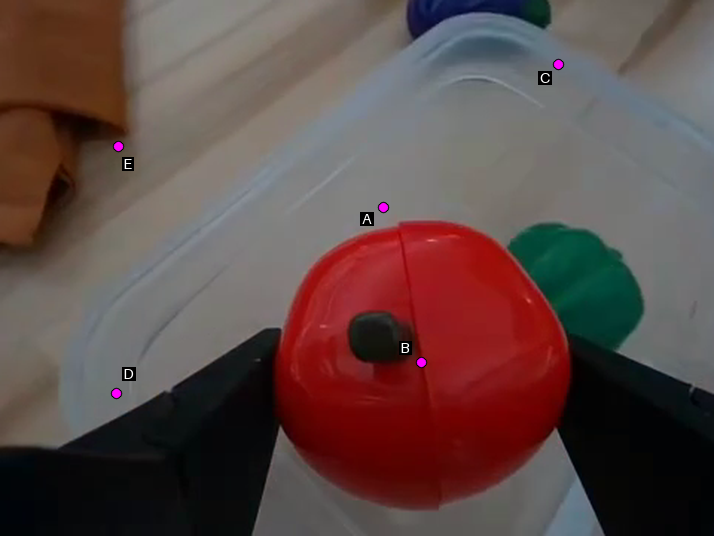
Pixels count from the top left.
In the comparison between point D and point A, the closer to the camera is point D.
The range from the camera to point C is 10 inches.
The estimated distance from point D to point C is 10 inches.
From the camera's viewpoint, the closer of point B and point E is point B.
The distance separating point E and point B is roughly 7 inches.
